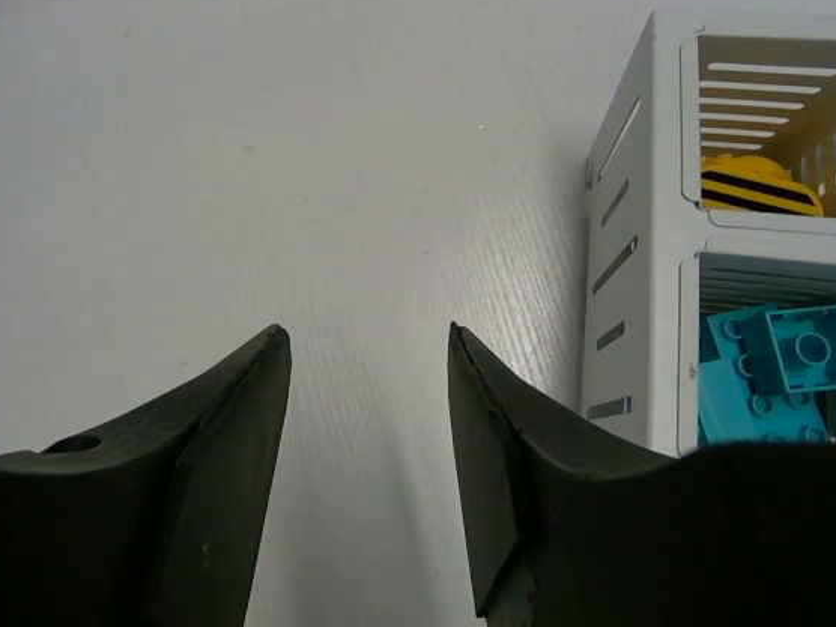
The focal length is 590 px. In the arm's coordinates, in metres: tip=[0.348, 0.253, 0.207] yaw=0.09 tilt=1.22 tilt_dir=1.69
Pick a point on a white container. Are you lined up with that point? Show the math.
White container: at (775, 86)
Where the gripper would land if it went straight down: (413, 415)
Error right in the picture ~ 0.164 m
Error up in the picture ~ 0.128 m
Picture right, in the arm's axes = (cos(yaw), sin(yaw)) = (cos(0.09), sin(0.09)) = (0.996, 0.090)
Picture up, in the arm's axes = (-sin(yaw), cos(yaw)) = (-0.090, 0.996)
Move = error right * picture right + error up * picture up = 0.164 * (0.996, 0.090) + 0.128 * (-0.090, 0.996) = (0.152, 0.142) m
Target = tip + move = (0.348, 0.253) + (0.152, 0.142) = (0.500, 0.395) m
Distance to move = sqrt(0.152**2 + 0.142**2) = 0.208 m
Lined up (within 0.02 m)? 0.208 >= 0.02, so no
